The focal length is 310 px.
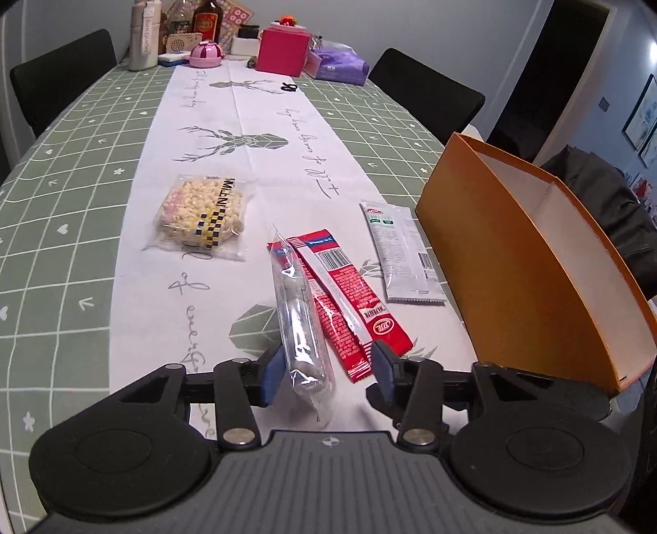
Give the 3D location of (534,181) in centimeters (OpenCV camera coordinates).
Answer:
(29.0, -13.2, 35.2)

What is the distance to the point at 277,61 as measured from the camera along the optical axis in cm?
62.9

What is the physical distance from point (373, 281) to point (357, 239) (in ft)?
0.177

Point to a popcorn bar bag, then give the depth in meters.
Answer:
(201, 212), 0.249 meters

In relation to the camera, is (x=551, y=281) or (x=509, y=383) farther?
(x=551, y=281)

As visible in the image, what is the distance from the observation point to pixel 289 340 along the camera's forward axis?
143mm

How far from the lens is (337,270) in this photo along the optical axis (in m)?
0.257

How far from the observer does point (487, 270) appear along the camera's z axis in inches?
9.76

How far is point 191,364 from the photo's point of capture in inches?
7.28

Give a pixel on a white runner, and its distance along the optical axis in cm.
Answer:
(251, 136), 39.8 cm

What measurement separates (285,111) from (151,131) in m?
0.235

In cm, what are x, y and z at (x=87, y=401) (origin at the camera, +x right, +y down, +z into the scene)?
(-16.1, 8.5, 14.3)

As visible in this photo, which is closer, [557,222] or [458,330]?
[458,330]

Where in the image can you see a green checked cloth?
(62, 197)

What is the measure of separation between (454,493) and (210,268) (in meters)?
0.237

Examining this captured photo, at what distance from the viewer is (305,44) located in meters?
0.602

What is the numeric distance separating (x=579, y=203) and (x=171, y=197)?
0.498 metres

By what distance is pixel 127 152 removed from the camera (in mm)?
315

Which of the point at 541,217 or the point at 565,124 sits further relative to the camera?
the point at 565,124

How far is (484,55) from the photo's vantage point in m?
0.984
